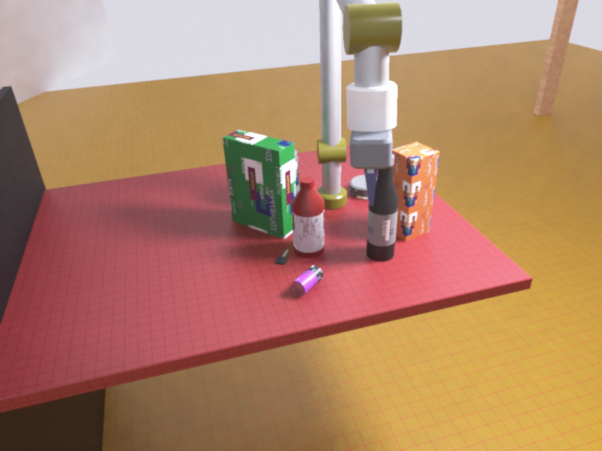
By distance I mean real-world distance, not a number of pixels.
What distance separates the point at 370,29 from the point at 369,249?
537mm

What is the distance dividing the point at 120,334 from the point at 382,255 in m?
0.54

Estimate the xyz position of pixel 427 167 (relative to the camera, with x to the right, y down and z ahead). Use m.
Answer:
(0.267, -0.123, 1.047)

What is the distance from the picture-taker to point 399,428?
1.55m

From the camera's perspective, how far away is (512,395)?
164.7cm

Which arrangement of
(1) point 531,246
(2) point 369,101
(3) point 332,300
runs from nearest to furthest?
(2) point 369,101, (3) point 332,300, (1) point 531,246

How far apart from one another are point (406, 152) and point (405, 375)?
0.97 meters

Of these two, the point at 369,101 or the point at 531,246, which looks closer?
the point at 369,101

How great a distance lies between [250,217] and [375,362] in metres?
0.88

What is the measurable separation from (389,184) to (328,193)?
0.29m

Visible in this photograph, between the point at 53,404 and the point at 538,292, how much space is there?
6.019 feet

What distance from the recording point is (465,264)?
3.407 feet

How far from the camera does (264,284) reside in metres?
1.00

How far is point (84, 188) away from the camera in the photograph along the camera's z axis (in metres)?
1.40

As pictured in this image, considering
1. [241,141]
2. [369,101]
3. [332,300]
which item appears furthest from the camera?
[241,141]

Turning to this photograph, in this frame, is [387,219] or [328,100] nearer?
[387,219]

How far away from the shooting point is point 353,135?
2.182 ft

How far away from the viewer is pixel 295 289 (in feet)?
3.19

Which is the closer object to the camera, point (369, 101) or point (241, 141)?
point (369, 101)

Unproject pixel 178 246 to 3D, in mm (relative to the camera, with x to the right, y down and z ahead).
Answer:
(-279, 47, 1133)

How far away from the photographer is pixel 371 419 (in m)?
1.58

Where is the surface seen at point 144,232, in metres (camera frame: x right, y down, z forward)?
(-0.375, 0.017, 1.187)

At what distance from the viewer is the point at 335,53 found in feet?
3.56
